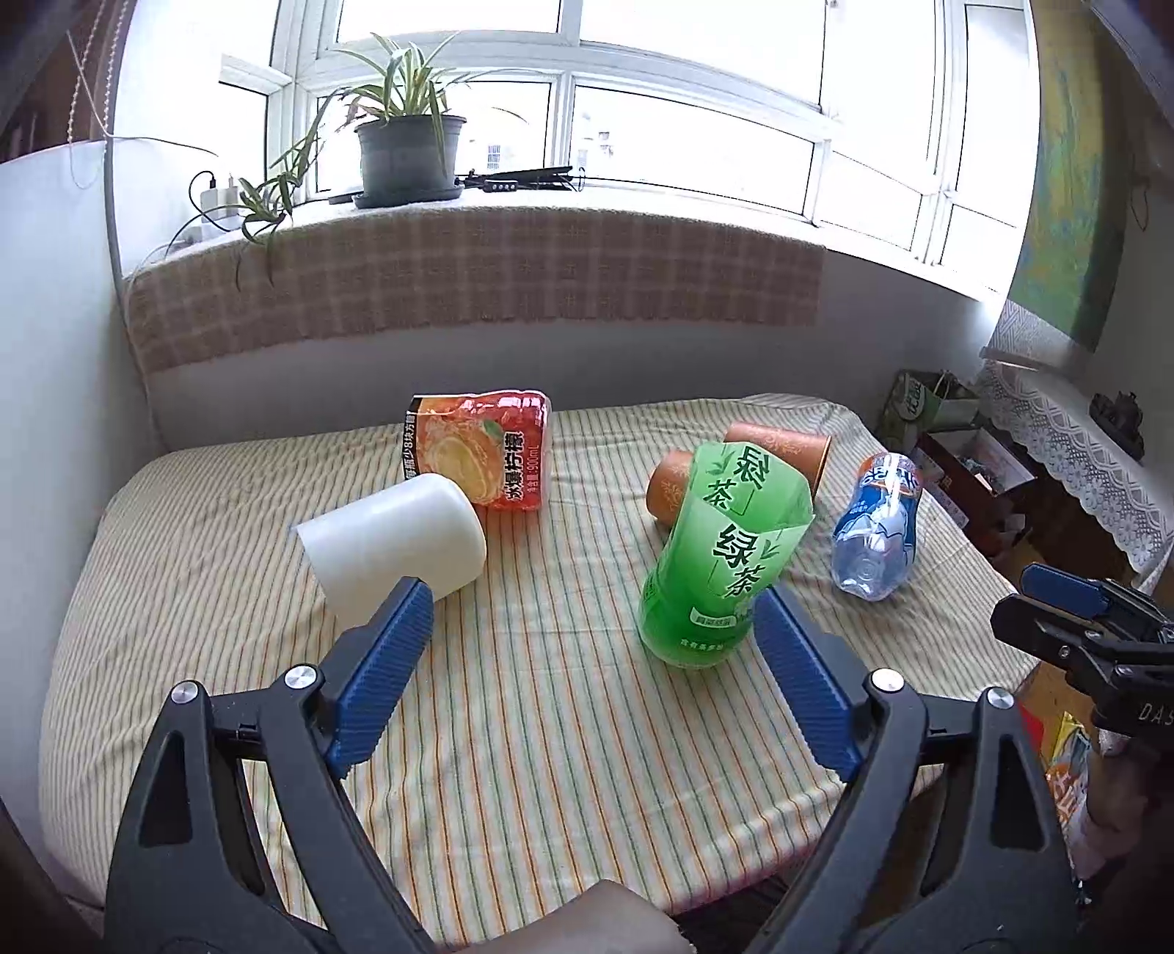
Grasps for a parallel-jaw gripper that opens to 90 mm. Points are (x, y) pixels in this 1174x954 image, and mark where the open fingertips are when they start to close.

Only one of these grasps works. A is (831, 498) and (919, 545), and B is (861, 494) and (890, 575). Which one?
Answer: A

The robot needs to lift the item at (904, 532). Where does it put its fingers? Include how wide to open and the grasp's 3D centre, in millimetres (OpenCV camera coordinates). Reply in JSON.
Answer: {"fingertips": [[836, 498], [918, 535]], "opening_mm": 79, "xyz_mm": [226, 40, 300]}

